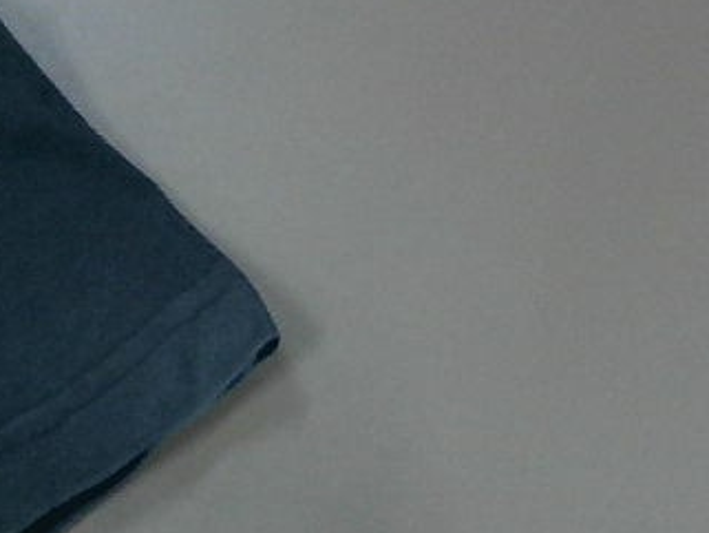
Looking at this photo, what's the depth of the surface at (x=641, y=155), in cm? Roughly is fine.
26 centimeters or so.
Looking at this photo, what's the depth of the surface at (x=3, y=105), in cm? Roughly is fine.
26 centimeters or so.
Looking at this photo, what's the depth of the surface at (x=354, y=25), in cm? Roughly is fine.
28 centimeters or so.
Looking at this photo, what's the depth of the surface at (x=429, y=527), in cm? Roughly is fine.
23 centimeters or so.
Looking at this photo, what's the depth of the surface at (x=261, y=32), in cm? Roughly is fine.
27 centimeters or so.
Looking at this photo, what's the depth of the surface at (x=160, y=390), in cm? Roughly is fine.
23 centimeters or so.
